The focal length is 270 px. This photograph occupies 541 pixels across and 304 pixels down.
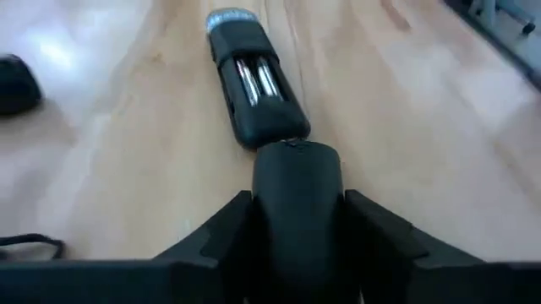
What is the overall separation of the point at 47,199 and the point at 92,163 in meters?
0.024

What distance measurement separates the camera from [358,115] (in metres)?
0.176

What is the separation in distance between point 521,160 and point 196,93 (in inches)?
8.05

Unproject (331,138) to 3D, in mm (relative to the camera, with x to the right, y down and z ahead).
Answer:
(35, -9, 161)

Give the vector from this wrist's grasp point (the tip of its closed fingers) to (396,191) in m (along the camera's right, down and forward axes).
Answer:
(0.054, 0.000, 0.032)

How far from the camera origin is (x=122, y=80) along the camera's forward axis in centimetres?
18.2

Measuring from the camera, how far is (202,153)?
0.148 m

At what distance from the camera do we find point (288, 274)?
81 millimetres

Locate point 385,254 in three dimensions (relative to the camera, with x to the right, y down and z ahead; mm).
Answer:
(28, 25, 67)

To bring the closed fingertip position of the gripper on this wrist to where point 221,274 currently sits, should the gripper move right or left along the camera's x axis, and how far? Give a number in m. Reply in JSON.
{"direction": "left", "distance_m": 0.020}

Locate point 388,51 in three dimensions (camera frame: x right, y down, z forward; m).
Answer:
(0.098, -0.088, 0.231)

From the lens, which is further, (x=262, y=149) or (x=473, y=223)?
(x=473, y=223)

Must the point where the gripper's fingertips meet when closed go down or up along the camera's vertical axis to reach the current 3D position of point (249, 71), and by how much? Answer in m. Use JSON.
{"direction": "up", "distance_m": 0.070}

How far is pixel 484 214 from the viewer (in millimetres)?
136

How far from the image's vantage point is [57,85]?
6.84 inches

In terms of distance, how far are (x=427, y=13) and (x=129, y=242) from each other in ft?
1.109

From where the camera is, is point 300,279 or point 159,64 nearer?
point 300,279

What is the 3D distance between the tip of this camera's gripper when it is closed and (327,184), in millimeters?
18

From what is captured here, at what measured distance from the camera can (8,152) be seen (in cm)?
13.8

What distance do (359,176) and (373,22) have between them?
0.190 metres

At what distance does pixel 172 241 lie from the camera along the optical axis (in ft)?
0.379

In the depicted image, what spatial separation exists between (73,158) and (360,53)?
0.699 ft

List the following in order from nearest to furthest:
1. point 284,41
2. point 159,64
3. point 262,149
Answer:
point 262,149 → point 159,64 → point 284,41

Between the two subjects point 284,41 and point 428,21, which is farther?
point 428,21

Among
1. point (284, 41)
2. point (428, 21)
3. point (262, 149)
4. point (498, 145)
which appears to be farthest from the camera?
point (428, 21)

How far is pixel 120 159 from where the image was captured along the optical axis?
141 mm

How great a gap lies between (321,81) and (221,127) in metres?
0.083
